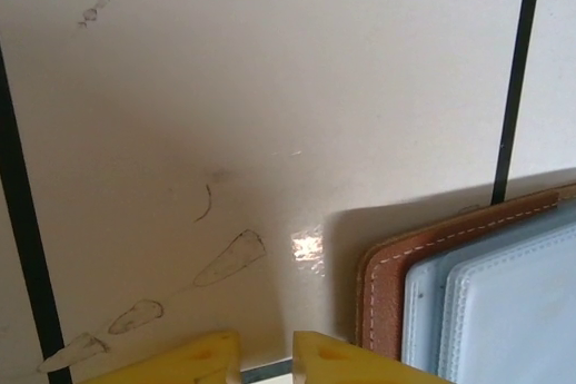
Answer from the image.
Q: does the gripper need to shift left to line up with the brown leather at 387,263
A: no
